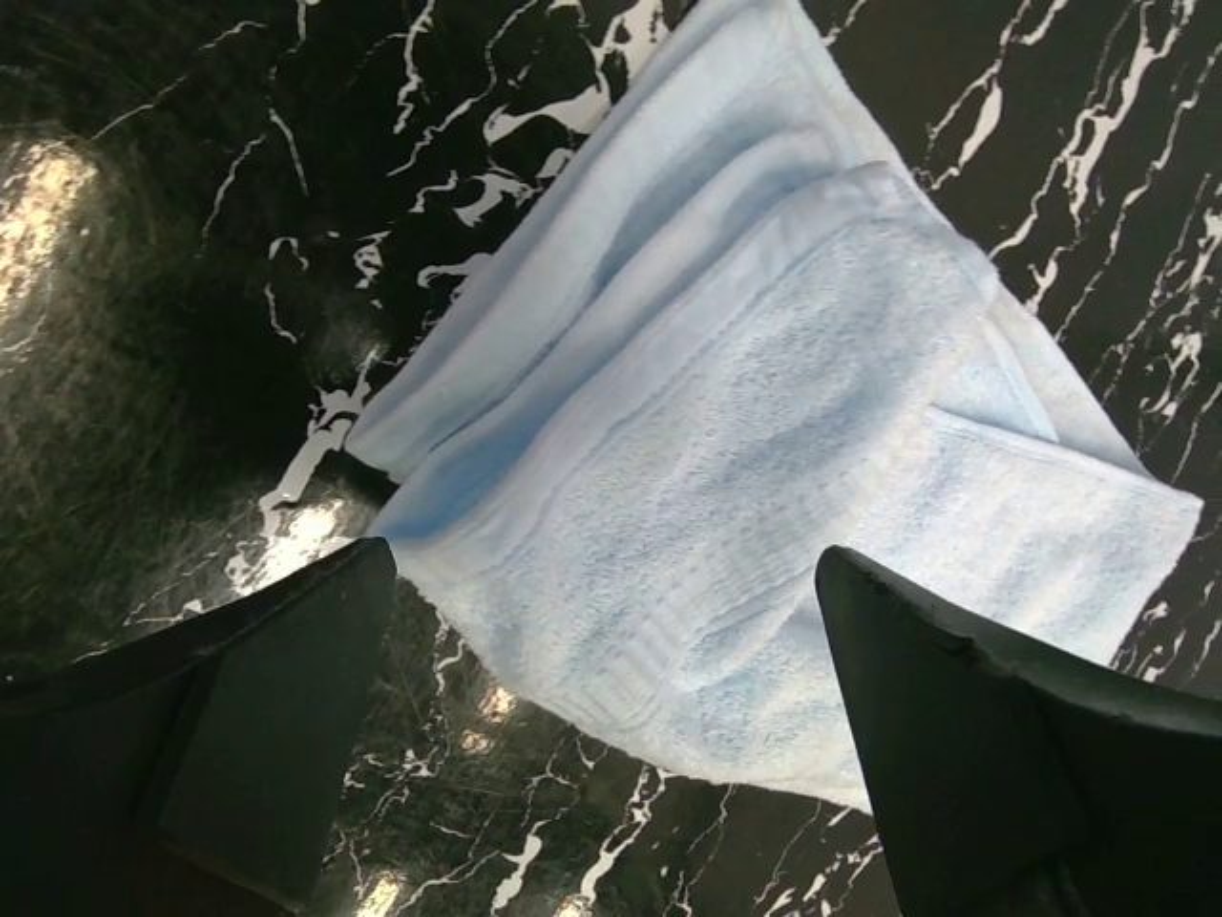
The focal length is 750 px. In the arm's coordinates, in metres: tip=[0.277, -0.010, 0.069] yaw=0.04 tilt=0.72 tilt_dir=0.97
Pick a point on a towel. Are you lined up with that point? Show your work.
Towel: pixel (736, 362)
Spot straight below the gripper: (553, 518)
Error right in the picture ≈ 0.049 m
Error up in the picture ≈ 0.032 m
Picture right, in the arm's axes = (cos(yaw), sin(yaw)) = (cos(0.04), sin(0.04)) = (0.999, 0.040)
Picture up, in the arm's axes = (-sin(yaw), cos(yaw)) = (-0.040, 0.999)
Move = error right * picture right + error up * picture up = 0.049 * (0.999, 0.040) + 0.032 * (-0.040, 0.999) = (0.048, 0.034) m
Goal = tip + move = (0.277, -0.010) + (0.048, 0.034) = (0.325, 0.024) m
Length of the move = sqrt(0.048^2 + 0.034^2) = 0.059 m
Lined up (within 0.02 m)? 0.059 >= 0.02, so no
